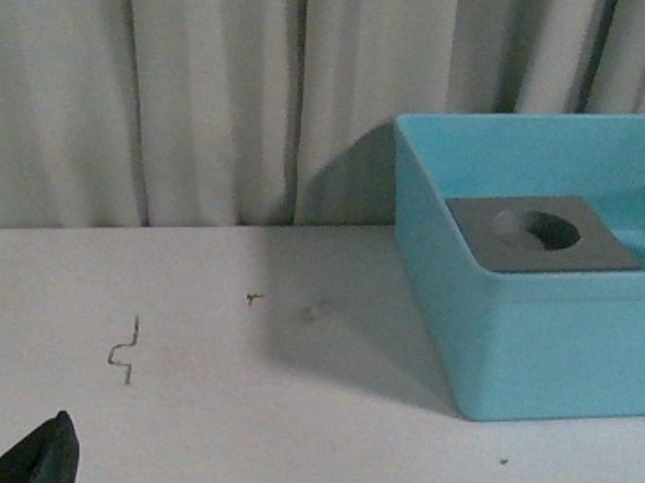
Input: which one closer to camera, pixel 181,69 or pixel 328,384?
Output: Checking pixel 181,69 against pixel 328,384, the one with less depth is pixel 328,384.
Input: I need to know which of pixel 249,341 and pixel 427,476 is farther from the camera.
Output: Comparing pixel 427,476 and pixel 249,341, the more distant object is pixel 249,341.
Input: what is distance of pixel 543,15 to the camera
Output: From the lens, pixel 543,15 is about 21.3 inches away.
